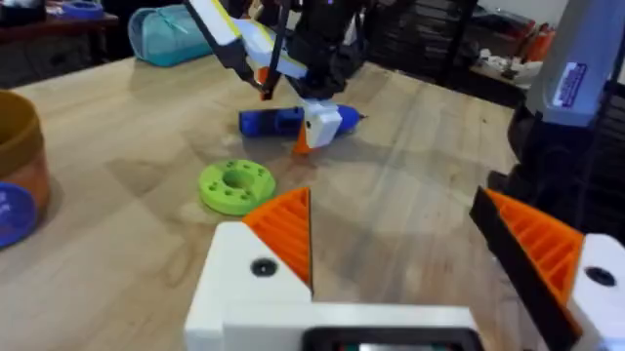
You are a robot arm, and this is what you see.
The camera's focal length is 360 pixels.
Operator: What distance is the spot at pixel (463, 187) from the camera at?
Robot: It's about 21.1 inches away.
Operator: Check which of the screwdriver near (273, 119) and the spot at pixel (205, 248) is farther from the camera.
Robot: The screwdriver near (273, 119), I'd say.
Operator: From where this photo was taken, how far away is the spot at pixel (156, 98)?
Robot: I'd estimate 23.3 inches.
Operator: which one is more distant the spot at pixel (313, 47) or the spot at pixel (109, 81)
Robot: The spot at pixel (109, 81) is further.
Operator: The spot at pixel (48, 217) is how far from the camera?
Robot: Looks like 13.8 inches.
